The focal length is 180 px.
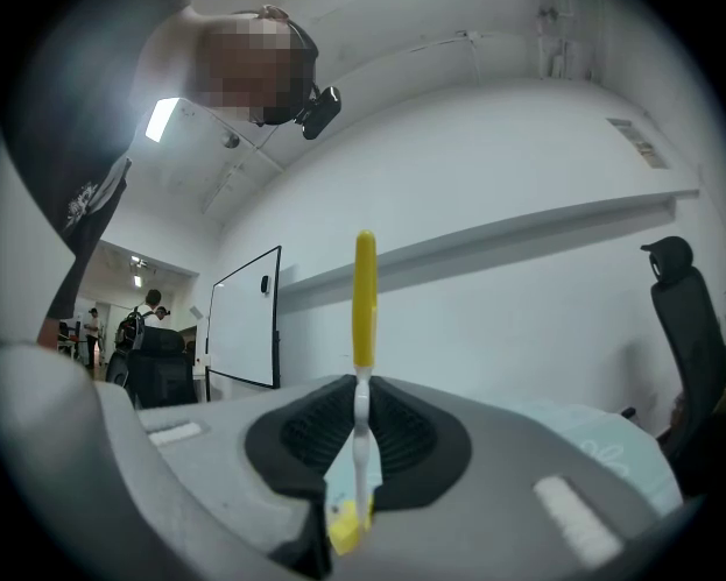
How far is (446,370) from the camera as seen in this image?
788 mm

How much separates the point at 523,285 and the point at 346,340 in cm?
104.8

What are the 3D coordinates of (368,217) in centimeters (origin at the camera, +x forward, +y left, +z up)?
(104.9, -3.6, 45.7)

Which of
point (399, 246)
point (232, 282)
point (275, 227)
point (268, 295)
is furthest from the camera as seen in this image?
point (275, 227)

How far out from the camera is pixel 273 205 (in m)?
1.732

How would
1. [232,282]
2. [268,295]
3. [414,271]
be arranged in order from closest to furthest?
[414,271] → [268,295] → [232,282]

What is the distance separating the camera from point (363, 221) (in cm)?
106.1

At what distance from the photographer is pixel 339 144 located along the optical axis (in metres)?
1.467

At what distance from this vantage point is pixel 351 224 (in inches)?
43.39

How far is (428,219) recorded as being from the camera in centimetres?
86.3

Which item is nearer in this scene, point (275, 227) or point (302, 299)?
point (302, 299)

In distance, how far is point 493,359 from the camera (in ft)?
2.294

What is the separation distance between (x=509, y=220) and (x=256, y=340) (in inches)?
64.30

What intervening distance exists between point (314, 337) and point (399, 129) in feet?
5.921

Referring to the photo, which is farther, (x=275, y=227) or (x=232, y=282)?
(x=275, y=227)

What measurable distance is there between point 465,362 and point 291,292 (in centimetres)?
130.7

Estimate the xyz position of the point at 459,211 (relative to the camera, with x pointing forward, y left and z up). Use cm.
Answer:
(79.2, -49.5, 40.5)

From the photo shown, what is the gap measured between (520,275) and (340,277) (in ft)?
3.500

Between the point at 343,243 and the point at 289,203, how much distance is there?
952 mm

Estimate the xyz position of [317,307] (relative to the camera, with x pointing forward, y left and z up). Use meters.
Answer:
(1.269, 0.333, -0.129)

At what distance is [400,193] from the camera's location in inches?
38.83

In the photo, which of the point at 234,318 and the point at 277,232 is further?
the point at 277,232

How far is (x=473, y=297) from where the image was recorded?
0.817 meters
